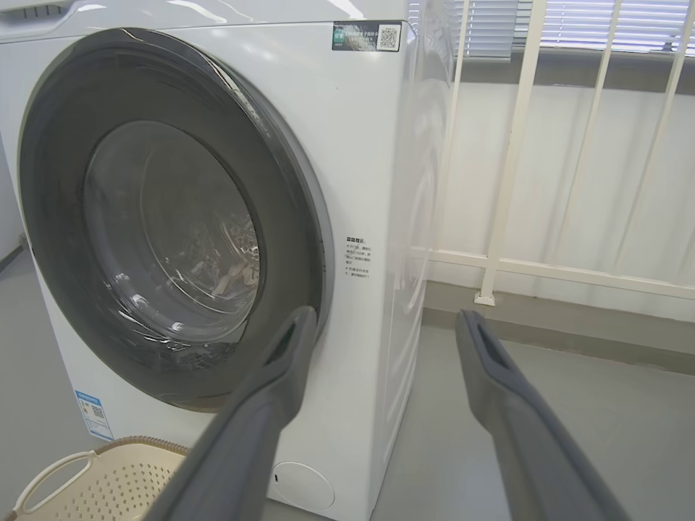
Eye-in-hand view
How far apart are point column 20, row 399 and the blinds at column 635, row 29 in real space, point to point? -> about 171.8 centimetres
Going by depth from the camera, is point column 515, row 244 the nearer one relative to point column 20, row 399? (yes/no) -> no
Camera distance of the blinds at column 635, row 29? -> about 80.6 centimetres
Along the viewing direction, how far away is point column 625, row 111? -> about 88.6 centimetres
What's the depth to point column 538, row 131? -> about 97.6 centimetres
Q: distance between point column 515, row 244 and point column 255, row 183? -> about 94.5 centimetres
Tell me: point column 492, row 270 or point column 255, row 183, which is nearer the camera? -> point column 255, row 183
